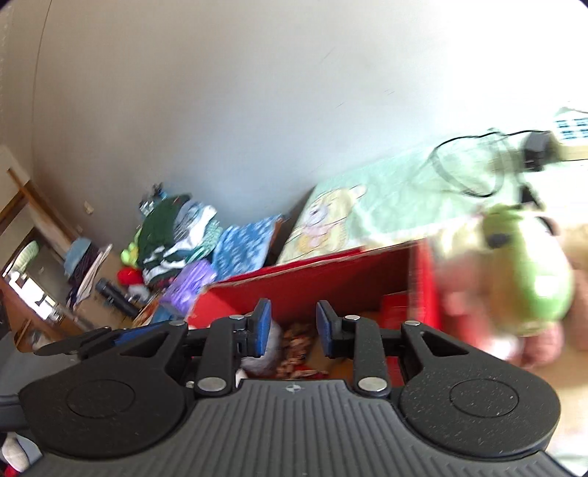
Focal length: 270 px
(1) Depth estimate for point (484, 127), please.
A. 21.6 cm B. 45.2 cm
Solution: B
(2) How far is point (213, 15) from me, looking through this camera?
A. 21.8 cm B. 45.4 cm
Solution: B
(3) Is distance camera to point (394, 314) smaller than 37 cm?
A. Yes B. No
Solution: A
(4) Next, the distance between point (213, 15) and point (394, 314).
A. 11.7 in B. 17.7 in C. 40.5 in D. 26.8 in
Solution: D
